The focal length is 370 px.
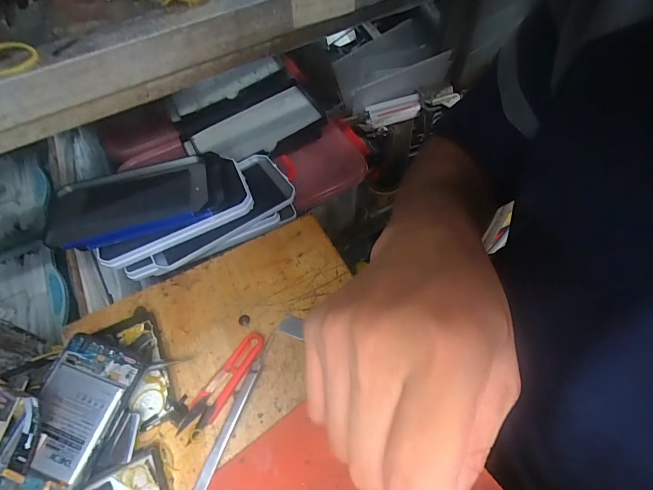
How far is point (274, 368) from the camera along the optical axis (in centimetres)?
34.0

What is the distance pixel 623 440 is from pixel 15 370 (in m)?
0.48

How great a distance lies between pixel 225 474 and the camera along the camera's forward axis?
0.961 feet

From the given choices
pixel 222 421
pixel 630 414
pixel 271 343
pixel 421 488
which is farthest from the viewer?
pixel 271 343

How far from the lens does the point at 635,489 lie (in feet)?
0.82

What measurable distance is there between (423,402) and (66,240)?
0.39m

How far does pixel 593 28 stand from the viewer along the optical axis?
0.20 metres

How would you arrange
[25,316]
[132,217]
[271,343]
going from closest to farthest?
[271,343] → [132,217] → [25,316]

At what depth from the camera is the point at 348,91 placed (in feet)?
2.10

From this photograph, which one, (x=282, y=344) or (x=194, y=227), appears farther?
(x=194, y=227)

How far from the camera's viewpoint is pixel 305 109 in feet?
1.70

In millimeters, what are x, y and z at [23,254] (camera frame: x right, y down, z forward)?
(-427, 13, 525)

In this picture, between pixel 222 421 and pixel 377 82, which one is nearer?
pixel 222 421

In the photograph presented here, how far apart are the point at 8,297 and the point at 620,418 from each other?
0.65m

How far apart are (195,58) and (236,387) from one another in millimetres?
261

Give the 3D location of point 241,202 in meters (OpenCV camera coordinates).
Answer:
(-0.093, -0.046, 0.408)

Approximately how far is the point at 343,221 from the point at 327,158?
109 millimetres

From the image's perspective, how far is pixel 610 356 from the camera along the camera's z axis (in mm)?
238

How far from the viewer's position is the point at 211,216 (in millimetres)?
401

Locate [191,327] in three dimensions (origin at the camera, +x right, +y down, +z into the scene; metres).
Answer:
(-0.131, 0.080, 0.362)

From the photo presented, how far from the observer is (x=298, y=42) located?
0.27 m

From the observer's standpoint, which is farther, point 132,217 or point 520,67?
point 132,217

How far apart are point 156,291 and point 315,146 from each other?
10.89 inches
